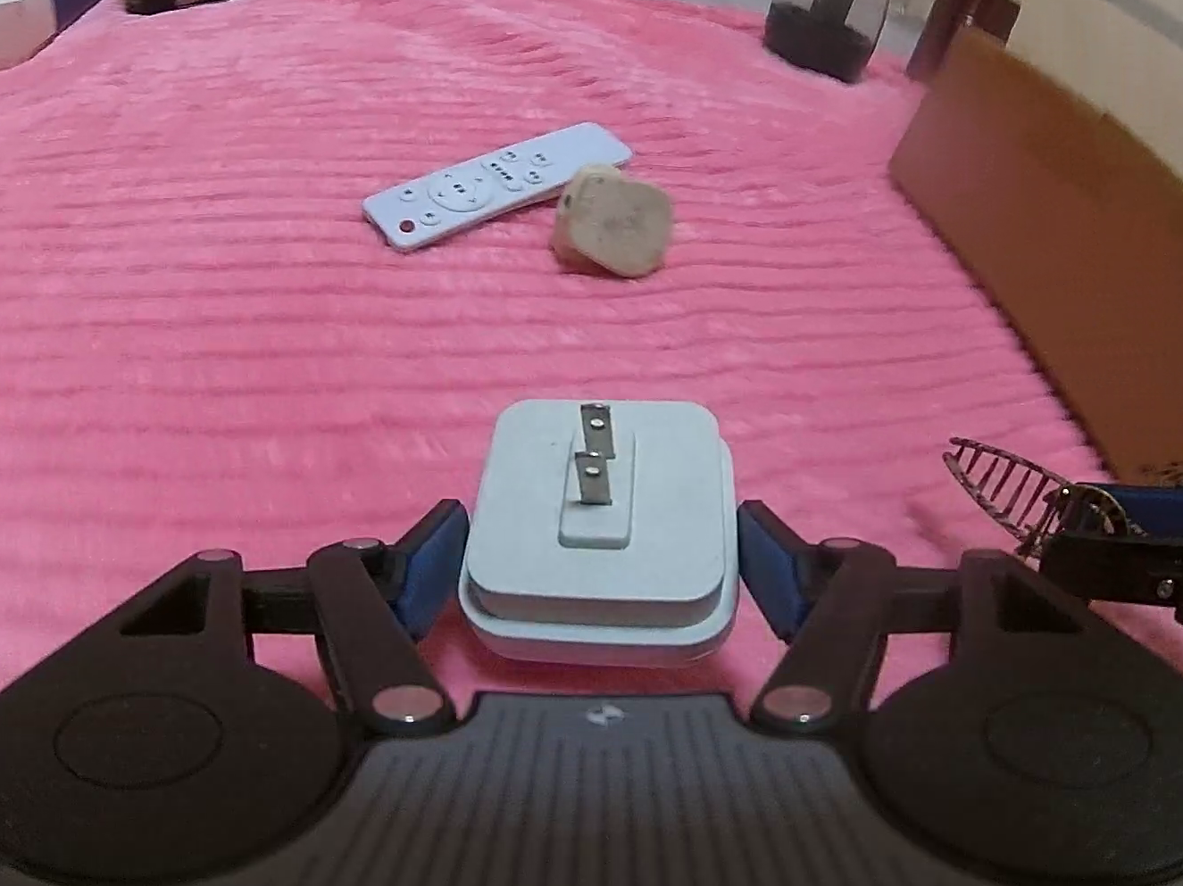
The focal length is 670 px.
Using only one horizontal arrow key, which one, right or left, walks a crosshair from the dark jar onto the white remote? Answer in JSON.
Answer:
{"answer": "left"}
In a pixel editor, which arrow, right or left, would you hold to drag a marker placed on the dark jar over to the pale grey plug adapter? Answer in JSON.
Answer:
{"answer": "left"}
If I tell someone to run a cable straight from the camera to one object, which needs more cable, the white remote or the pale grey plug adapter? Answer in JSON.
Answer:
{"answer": "the white remote"}
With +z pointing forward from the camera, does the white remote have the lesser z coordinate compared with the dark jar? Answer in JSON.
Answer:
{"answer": "yes"}
